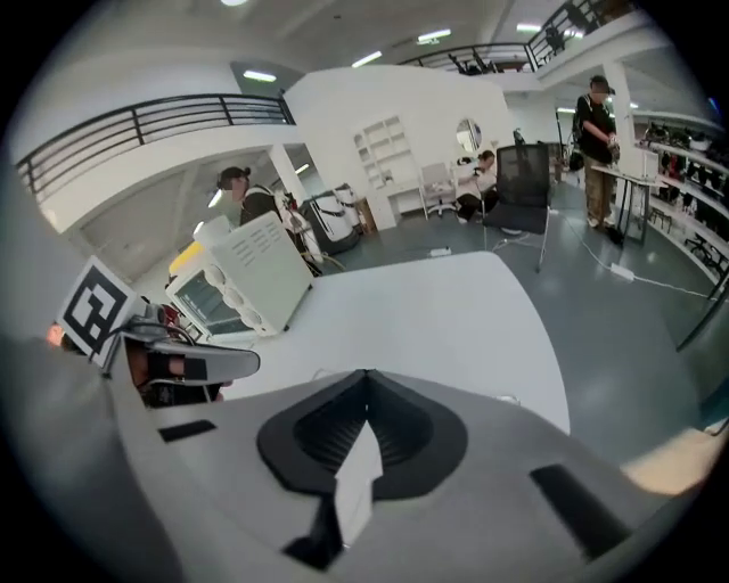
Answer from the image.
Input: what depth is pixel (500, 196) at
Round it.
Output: 1.2 m.
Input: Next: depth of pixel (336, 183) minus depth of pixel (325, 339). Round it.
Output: 3.1 m.
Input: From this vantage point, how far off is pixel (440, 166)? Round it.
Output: 2.6 m.
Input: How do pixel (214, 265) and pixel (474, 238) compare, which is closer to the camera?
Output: Pixel (214, 265).
